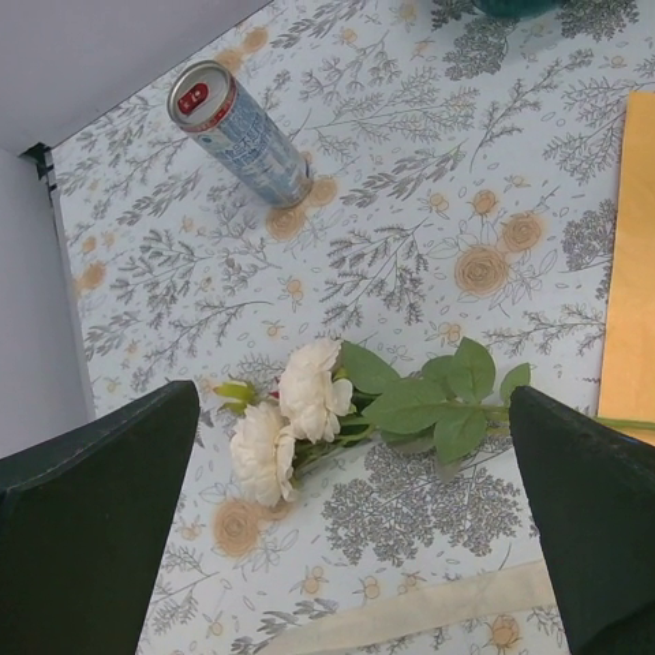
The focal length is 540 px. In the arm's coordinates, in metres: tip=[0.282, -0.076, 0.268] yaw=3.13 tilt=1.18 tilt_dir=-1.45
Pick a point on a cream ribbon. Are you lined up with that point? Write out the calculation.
Cream ribbon: at (517, 587)
Where the gripper would land if it went straight down: (464, 449)
Offset right in the image ~ 0.026 m
Offset up in the image ~ -0.088 m
Image right, in the arm's axes = (cos(yaw), sin(yaw)) = (cos(3.13), sin(3.13)) = (-1.000, 0.012)
Image up, in the arm's axes = (-sin(yaw), cos(yaw)) = (-0.012, -1.000)
Move = offset right * image right + offset up * image up = 0.026 * (-1.000, 0.012) + (-0.088) * (-0.012, -1.000) = (-0.025, 0.088) m
New position = tip + move = (0.282, -0.076) + (-0.025, 0.088) = (0.257, 0.012) m
Distance to move = sqrt((-0.025)**2 + 0.088**2) = 0.091 m
Lined up (within 0.02 m)? 0.091 >= 0.02, so no
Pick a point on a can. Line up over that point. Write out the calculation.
Can: at (213, 109)
Where the gripper would land if it went straight down: (464, 449)
Offset right in the image ~ -0.141 m
Offset up in the image ~ 0.218 m
Image right, in the arm's axes = (cos(yaw), sin(yaw)) = (cos(3.13), sin(3.13)) = (-1.000, 0.012)
Image up, in the arm's axes = (-sin(yaw), cos(yaw)) = (-0.012, -1.000)
Move = offset right * image right + offset up * image up = -0.141 * (-1.000, 0.012) + 0.218 * (-0.012, -1.000) = (0.138, -0.220) m
New position = tip + move = (0.282, -0.076) + (0.138, -0.220) = (0.420, -0.296) m
Distance to move = sqrt(0.138**2 + (-0.220)**2) = 0.260 m
Lined up to begin with (within 0.02 m)? 0.260 >= 0.02, so no
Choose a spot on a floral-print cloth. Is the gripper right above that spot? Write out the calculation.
Floral-print cloth: at (459, 133)
Where the gripper would land if it went straight down: (464, 449)
Offset right in the image ~ 0.007 m
Offset up in the image ~ 0.255 m
Image right, in the arm's axes = (cos(yaw), sin(yaw)) = (cos(3.13), sin(3.13)) = (-1.000, 0.012)
Image up, in the arm's axes = (-sin(yaw), cos(yaw)) = (-0.012, -1.000)
Move = offset right * image right + offset up * image up = 0.007 * (-1.000, 0.012) + 0.255 * (-0.012, -1.000) = (-0.010, -0.255) m
New position = tip + move = (0.282, -0.076) + (-0.010, -0.255) = (0.272, -0.331) m
Distance to move = sqrt((-0.010)**2 + (-0.255)**2) = 0.255 m
Lined up (within 0.02 m)? 0.255 >= 0.02, so no
